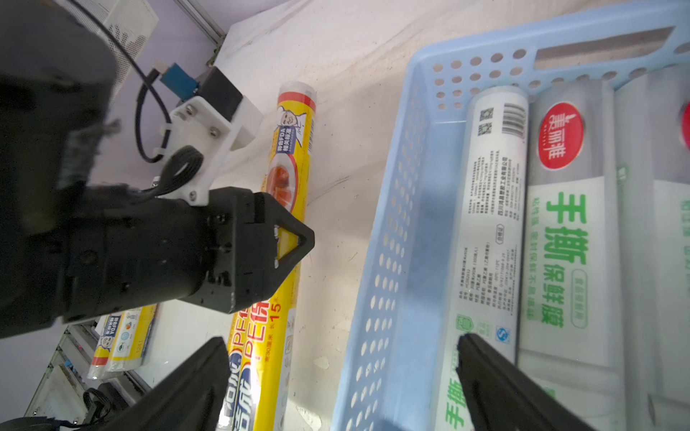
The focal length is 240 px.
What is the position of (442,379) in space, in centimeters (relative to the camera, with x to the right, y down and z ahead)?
(7.0, 10.7, 16.5)

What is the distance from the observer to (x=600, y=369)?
13.3 centimetres

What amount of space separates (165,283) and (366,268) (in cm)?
12.2

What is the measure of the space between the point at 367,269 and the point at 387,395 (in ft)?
0.392

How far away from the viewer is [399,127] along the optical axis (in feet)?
0.655

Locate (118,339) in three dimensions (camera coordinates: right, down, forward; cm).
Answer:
(-31.7, 17.2, 34.4)

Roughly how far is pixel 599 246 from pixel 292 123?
0.825ft

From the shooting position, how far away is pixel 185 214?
0.144 m

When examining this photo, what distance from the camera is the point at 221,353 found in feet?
0.306

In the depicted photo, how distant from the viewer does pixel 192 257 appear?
0.144 meters

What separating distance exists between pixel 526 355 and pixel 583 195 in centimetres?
10.4

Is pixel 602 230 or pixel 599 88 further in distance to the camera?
pixel 599 88

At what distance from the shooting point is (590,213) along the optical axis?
0.155 meters

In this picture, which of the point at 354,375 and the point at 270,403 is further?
the point at 270,403

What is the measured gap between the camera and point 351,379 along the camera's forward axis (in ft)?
0.511

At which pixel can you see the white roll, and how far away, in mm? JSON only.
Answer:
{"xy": [560, 261], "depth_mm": 154}

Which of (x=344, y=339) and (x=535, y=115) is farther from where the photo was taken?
(x=344, y=339)

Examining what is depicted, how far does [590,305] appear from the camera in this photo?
14.1 centimetres
